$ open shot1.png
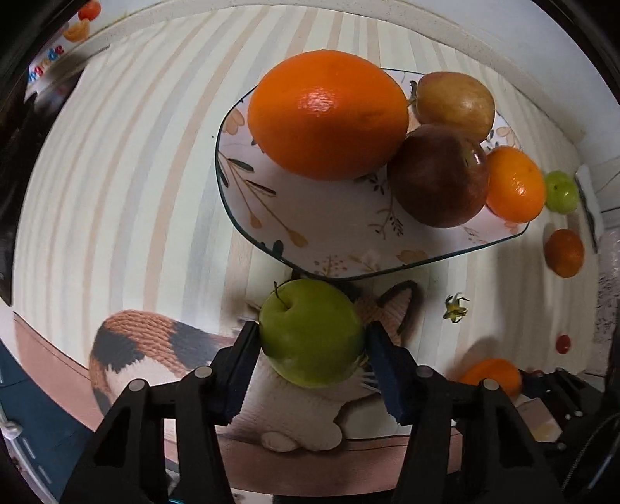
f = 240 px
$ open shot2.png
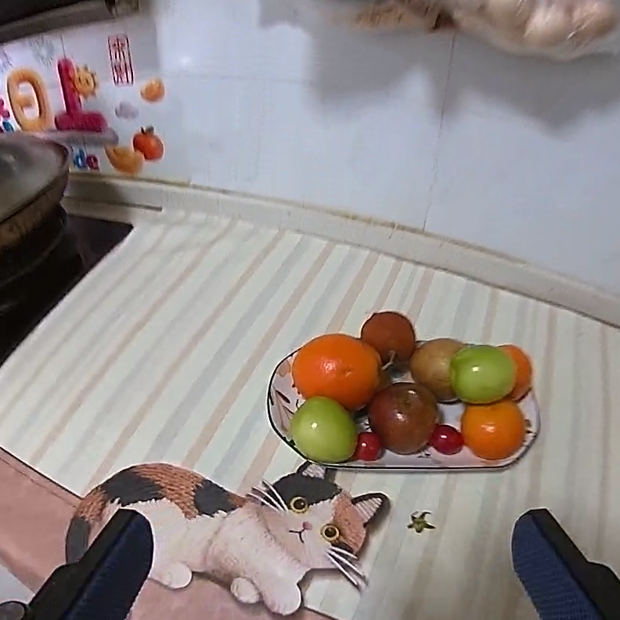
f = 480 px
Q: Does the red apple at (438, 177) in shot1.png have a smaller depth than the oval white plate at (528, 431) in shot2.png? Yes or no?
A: Yes.
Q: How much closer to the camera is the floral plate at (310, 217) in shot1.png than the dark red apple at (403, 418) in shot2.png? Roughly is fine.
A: 27 cm.
